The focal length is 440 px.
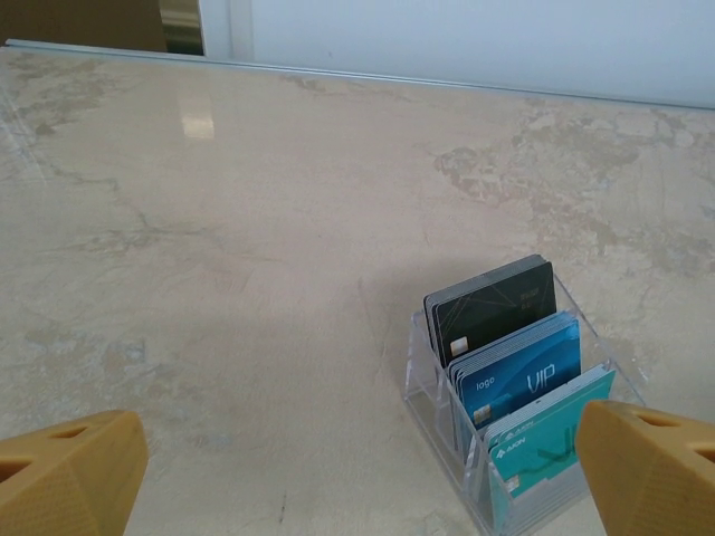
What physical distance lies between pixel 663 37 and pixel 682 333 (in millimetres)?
463

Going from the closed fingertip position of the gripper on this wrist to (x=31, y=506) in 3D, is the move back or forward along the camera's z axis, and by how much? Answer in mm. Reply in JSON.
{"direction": "back", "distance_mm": 30}

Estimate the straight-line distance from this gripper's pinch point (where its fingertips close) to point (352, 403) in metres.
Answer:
0.18

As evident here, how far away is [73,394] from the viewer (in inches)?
9.80

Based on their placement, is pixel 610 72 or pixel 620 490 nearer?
pixel 620 490

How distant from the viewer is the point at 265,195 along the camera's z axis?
1.211 ft

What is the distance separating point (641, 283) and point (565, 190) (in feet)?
0.37

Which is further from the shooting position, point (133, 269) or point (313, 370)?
point (133, 269)

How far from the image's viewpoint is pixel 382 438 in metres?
0.26

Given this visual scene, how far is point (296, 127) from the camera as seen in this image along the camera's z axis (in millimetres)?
435

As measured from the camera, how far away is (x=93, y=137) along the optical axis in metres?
0.39

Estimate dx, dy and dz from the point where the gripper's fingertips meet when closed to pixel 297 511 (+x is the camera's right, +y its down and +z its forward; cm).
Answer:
(-3.0, 9.5, 13.3)

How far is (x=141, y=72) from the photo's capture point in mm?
465

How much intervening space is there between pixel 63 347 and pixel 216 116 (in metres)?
0.26

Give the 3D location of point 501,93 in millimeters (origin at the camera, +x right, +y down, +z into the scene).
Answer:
(181, -211, 530)

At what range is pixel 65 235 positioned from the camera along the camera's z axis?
1.046ft

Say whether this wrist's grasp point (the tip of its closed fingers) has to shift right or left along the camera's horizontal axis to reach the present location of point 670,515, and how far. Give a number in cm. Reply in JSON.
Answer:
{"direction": "right", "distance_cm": 4.9}

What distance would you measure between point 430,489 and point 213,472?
119mm

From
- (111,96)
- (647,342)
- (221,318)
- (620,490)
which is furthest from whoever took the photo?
(111,96)

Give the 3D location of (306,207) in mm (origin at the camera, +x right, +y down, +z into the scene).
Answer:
(-39, -49, 367)

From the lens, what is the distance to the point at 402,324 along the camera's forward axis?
306 millimetres

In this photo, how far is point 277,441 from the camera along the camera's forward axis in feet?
0.81

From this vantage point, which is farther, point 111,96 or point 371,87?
point 371,87

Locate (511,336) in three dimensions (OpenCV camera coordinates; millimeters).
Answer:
(86, 39, 237)

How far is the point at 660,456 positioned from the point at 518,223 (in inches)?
13.31

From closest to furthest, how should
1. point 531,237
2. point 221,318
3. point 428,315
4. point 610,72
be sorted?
point 428,315
point 221,318
point 531,237
point 610,72
